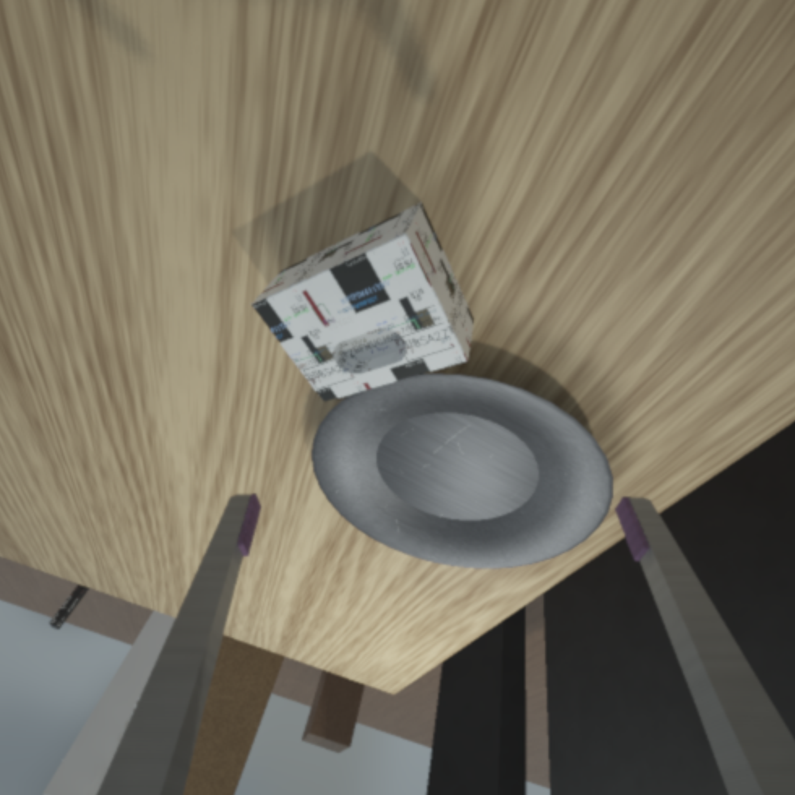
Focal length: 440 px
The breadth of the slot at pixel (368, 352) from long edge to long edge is 0.02 m.
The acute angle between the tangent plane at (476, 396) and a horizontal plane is 23°.
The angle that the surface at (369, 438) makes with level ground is 22°.
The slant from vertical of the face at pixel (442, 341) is 90°.
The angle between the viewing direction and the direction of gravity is 42°.
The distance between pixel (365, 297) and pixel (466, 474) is 0.16 m.
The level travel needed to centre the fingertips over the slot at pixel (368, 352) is 0.05 m.
